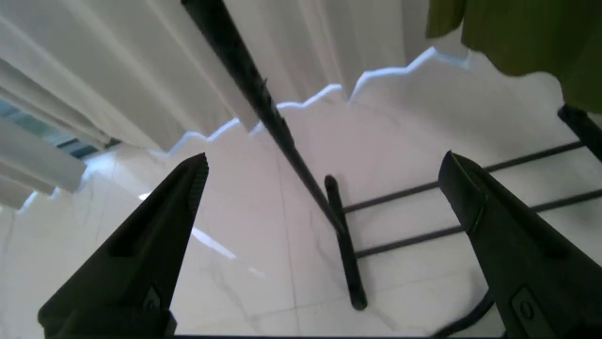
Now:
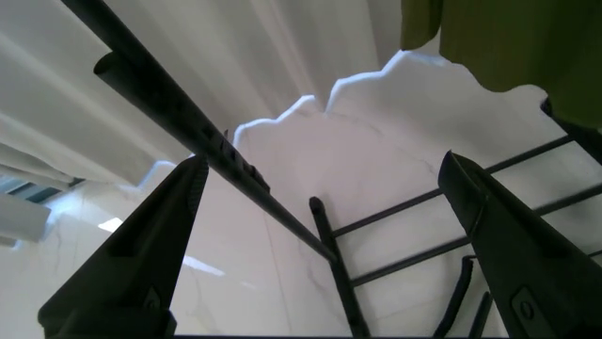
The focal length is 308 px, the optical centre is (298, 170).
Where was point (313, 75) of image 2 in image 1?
[342, 64]
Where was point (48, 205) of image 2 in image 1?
[86, 162]
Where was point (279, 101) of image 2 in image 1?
[308, 86]
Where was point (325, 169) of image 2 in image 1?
[343, 152]
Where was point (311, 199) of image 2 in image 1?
[327, 177]
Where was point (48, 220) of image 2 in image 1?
[83, 175]
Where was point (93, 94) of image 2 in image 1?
[142, 60]
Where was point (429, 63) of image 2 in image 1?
[454, 65]
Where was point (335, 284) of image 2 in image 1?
[340, 255]
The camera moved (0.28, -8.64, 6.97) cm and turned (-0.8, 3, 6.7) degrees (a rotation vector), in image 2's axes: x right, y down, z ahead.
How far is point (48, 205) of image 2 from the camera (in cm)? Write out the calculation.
In image 1: (86, 162)
Lens distortion: small
Without the rotation = (86, 162) rotated by (0.8, -3, -6.7) degrees = (62, 184)
Shift in y = 184 − 205 = -21 px
Pixels from centre = 184 − 170 = 14 px
Depth = (focal length × move down − pixels from centre × move ahead) / shift = (308 × (-8.64) − 14 × 6.97) / (-21) = (-2661.12 − 97.58) / (-21) = -2758.7 / (-21) = 131.4 cm
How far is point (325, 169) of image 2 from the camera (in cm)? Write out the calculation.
In image 1: (343, 152)
Lens distortion: small
Without the rotation = (343, 152) rotated by (0.8, -3, -6.7) degrees = (324, 144)
Shift in y = 144 − 169 = -25 px
Pixels from centre = 144 − 170 = -26 px
Depth = (focal length × move down − pixels from centre × move ahead) / shift = (308 × (-8.64) − (-26) × 6.97) / (-25) = (-2661.12 − (-181.22)) / (-25) = -2479.9 / (-25) = 99.2 cm
